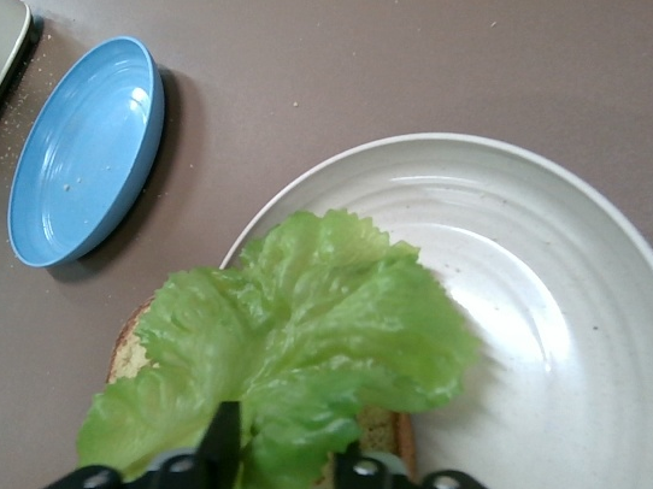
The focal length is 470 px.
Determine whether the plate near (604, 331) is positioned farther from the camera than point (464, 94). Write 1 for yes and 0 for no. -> 0
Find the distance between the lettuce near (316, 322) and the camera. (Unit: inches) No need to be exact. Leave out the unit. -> 6
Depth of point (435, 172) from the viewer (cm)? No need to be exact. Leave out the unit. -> 19
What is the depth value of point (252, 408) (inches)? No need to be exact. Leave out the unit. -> 5
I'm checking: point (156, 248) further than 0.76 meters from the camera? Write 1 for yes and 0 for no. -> 0
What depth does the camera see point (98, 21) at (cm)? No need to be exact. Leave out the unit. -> 50
